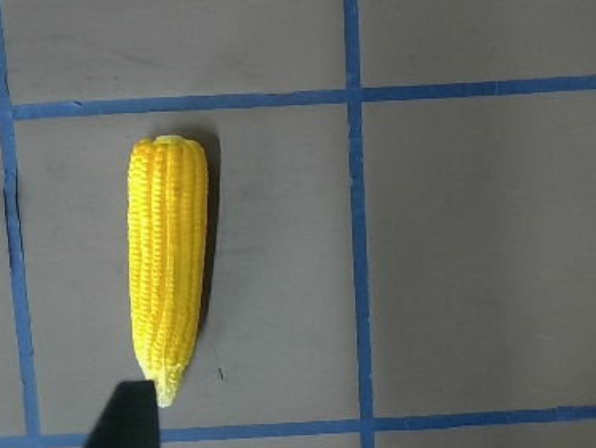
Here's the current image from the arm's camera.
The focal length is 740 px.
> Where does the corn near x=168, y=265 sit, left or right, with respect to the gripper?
left
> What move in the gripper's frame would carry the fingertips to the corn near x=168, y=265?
left: 11.1 cm, then down: 6.4 cm, then forward: 31.4 cm
